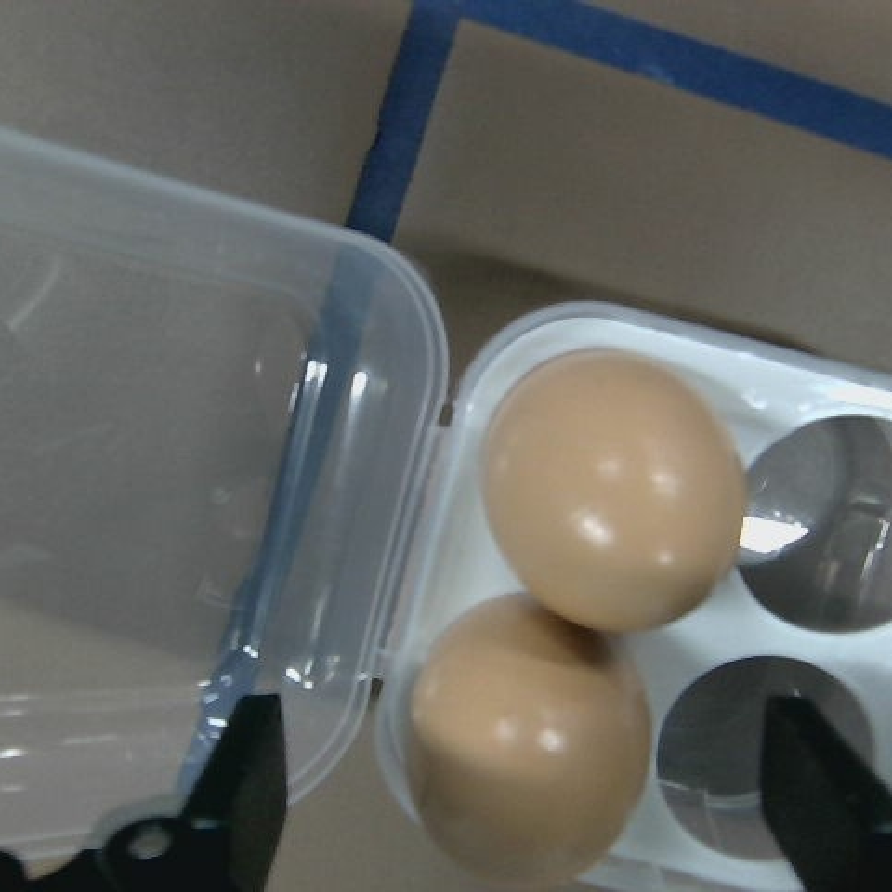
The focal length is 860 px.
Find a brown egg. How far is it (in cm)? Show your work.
Pixel: (612, 472)
Edges: (533, 370), (692, 608)
Span in the image = sqrt((692 - 533)^2 + (608 - 370)^2) = 286 px
Actual span ≈ 4.7 cm
Depth = focal length * actual span / span in the image = 860 * 4.7 / 286 = 14.1 cm
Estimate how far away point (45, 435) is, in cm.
18.6
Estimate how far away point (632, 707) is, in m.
0.142
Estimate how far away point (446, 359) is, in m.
0.166
